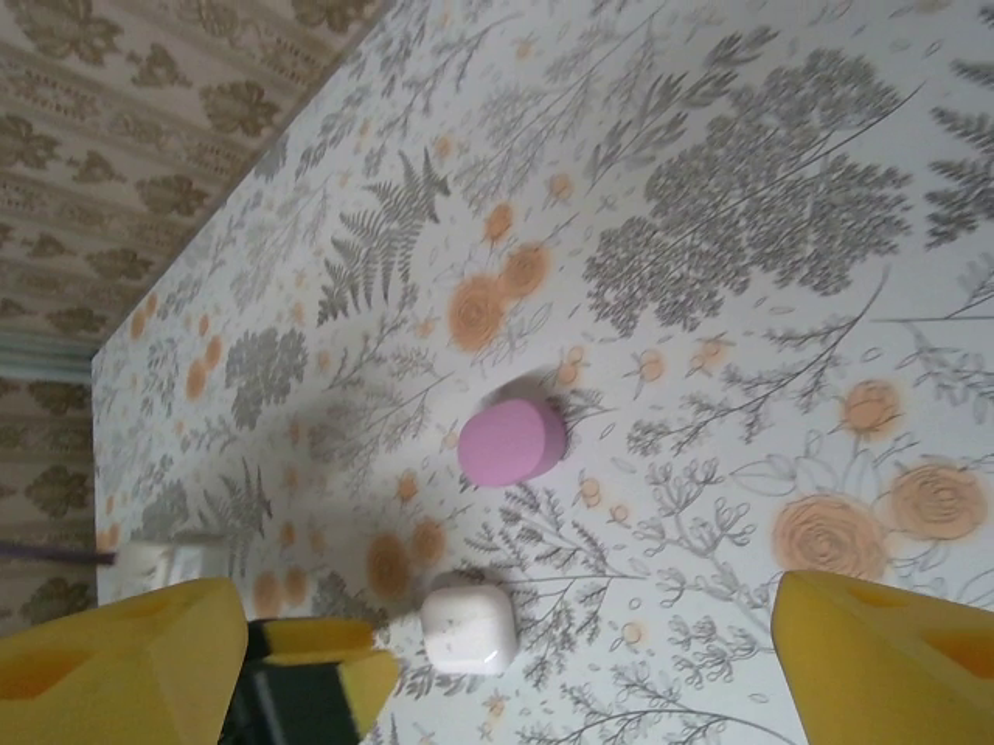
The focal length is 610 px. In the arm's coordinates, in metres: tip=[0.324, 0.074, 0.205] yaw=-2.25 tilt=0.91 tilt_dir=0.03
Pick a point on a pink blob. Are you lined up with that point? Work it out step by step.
Pink blob: pixel (513, 441)
Spot straight below the gripper: (820, 533)
Gap right in the picture ≈ -0.131 m
Gap up in the picture ≈ 0.045 m
Picture right, in the arm's axes = (cos(yaw), sin(yaw)) = (cos(-2.25), sin(-2.25)) = (-0.628, -0.778)
Picture up, in the arm's axes = (-sin(yaw), cos(yaw)) = (0.778, -0.628)
Move = gap right × picture right + gap up × picture up = -0.131 × (-0.628, -0.778) + 0.045 × (0.778, -0.628) = (0.117, 0.074) m
Goal = tip + move = (0.324, 0.074) + (0.117, 0.074) = (0.441, 0.148) m
Distance to move = √(0.117² + 0.074²) = 0.138 m
Lined up (within 0.02 m)? 0.138 ≥ 0.02, so no
